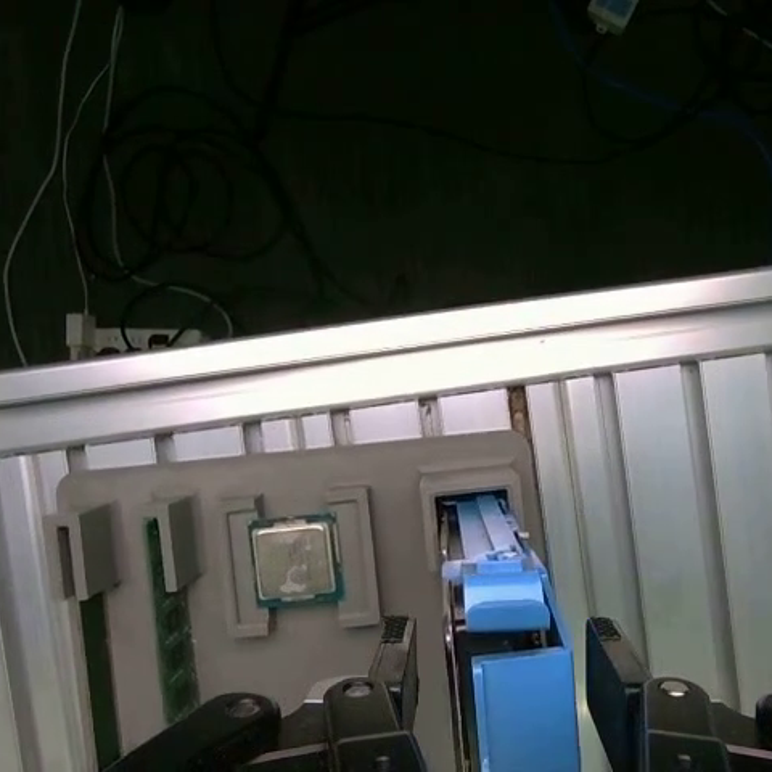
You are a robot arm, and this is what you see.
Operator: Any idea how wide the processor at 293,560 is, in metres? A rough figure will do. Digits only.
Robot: 0.04
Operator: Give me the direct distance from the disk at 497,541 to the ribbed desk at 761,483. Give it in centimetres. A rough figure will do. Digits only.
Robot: 17
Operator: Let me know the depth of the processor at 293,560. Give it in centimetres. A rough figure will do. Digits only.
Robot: 26
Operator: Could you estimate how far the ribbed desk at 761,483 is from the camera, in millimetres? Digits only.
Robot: 290
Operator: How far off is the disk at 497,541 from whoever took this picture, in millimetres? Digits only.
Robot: 176
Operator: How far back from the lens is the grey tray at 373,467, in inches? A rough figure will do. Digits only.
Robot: 11
